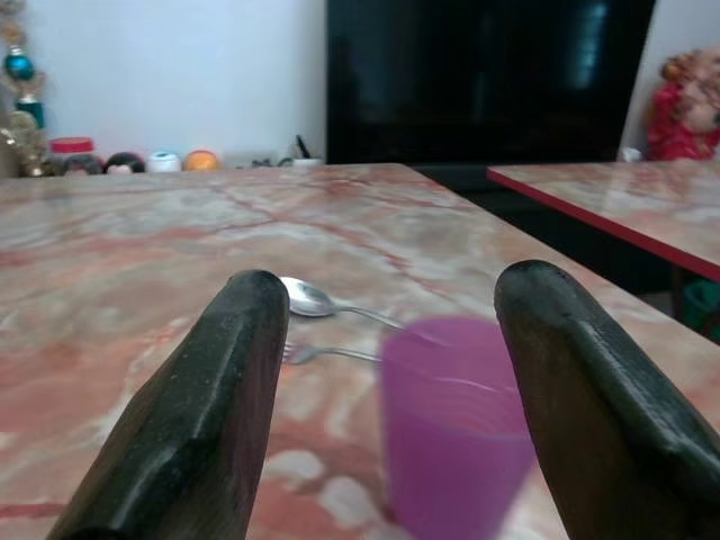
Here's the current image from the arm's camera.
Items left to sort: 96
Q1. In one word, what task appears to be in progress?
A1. Grasping

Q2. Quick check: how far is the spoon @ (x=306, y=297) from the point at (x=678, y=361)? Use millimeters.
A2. roughly 303 mm

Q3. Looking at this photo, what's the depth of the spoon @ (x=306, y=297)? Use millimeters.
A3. roughly 419 mm

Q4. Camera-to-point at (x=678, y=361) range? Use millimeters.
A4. roughly 339 mm

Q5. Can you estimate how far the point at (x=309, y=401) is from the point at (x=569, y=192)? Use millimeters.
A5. roughly 699 mm

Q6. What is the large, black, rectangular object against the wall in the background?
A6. A television screen

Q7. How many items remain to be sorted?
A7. There are 96 items left to sort.

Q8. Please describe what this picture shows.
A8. Two dark gripper fingers extend over a marble-patterned table holding a purple cup, a spoon and a fork, with a large black screen and assorted small items in the background.

